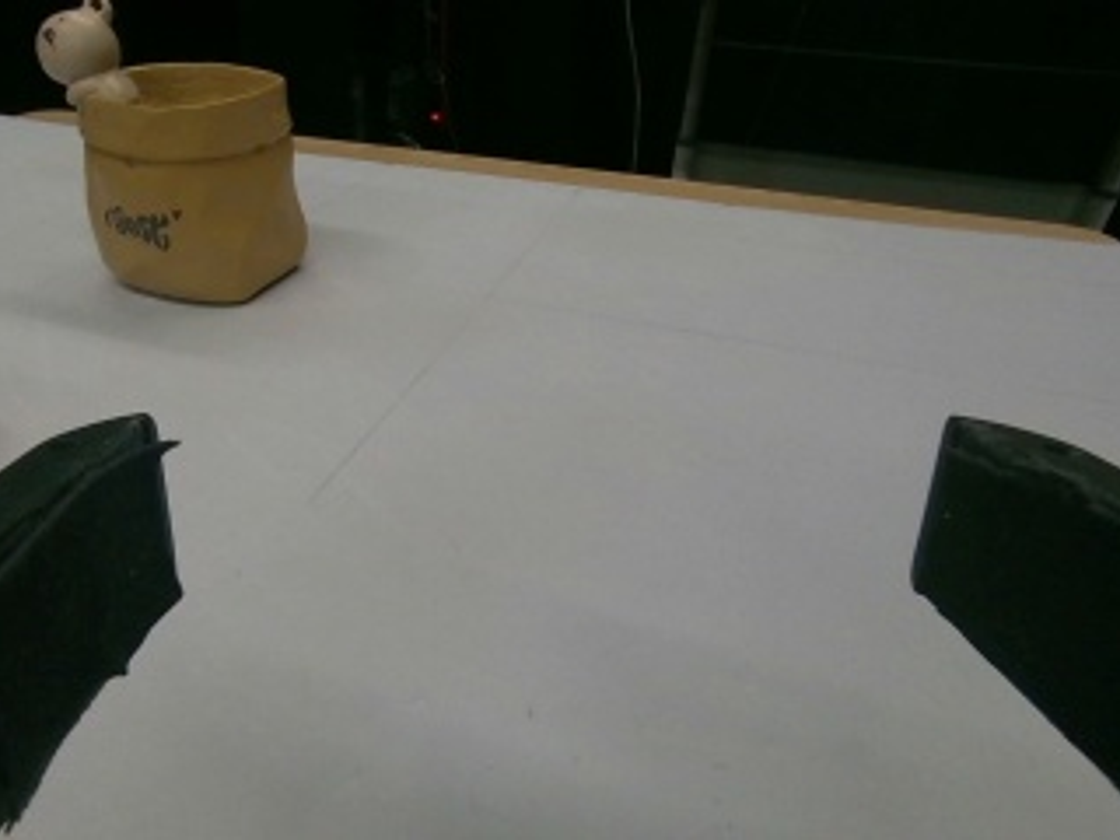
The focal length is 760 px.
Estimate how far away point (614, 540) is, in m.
0.19
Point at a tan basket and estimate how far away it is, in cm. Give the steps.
Pixel: (187, 148)
Endpoints: (87, 193), (293, 174)
Span in pixels = sqrt((293 - 87)^2 + (193 - 174)^2) = 207 px
Physical span ≈ 7.7 cm
Depth = focal length * physical span / span in pixels = 760 * 7.7 / 207 = 28.3 cm
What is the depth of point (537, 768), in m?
0.14
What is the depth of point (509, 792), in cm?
13.9
